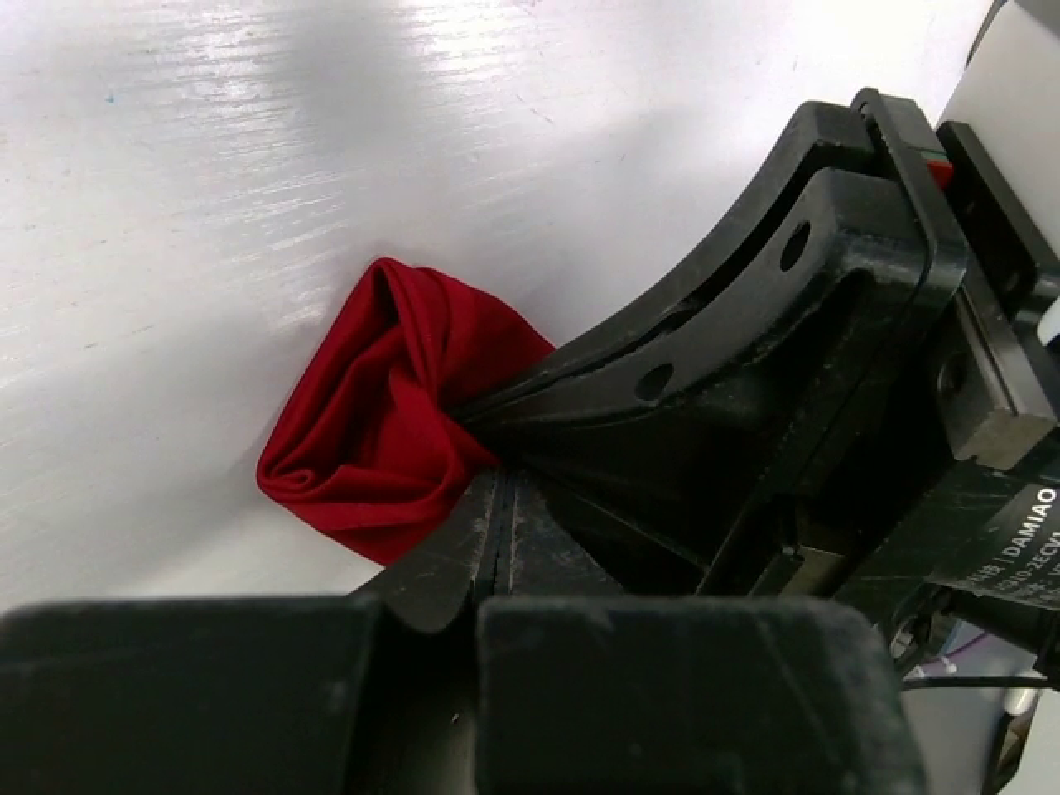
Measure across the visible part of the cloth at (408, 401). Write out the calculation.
True span: about 6.9 cm
Opposite edges: (331, 535), (474, 291)
Span in the image = sqrt((474 - 331)^2 + (535 - 291)^2) = 283 px
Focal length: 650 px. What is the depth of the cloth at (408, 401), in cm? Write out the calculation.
Distance from the camera = focal length * true span / span in the image = 650 * 6.9 / 283 = 15.8 cm
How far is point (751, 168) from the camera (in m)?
0.227
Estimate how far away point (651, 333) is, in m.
0.128
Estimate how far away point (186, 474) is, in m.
0.143
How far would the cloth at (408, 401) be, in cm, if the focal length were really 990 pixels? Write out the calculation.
Distance from the camera = focal length * true span / span in the image = 990 * 6.9 / 283 = 24.1 cm
